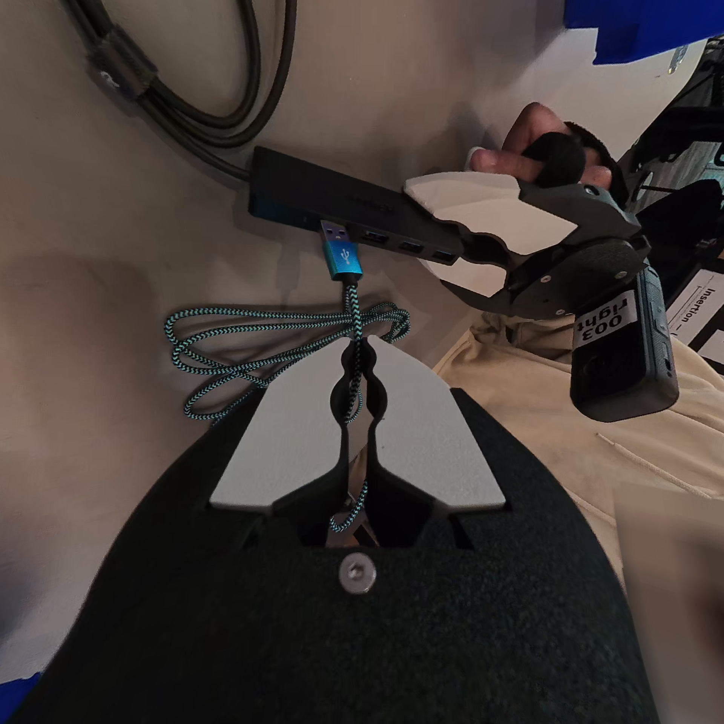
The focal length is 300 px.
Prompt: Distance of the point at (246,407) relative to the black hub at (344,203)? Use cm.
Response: 10.3cm

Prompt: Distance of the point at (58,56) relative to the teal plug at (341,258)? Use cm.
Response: 10.4cm

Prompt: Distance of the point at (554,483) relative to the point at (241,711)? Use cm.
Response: 6.6cm

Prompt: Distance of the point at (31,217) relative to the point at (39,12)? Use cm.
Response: 5.8cm

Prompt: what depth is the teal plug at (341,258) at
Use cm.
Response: 12.9cm

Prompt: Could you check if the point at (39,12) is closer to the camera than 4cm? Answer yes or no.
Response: no

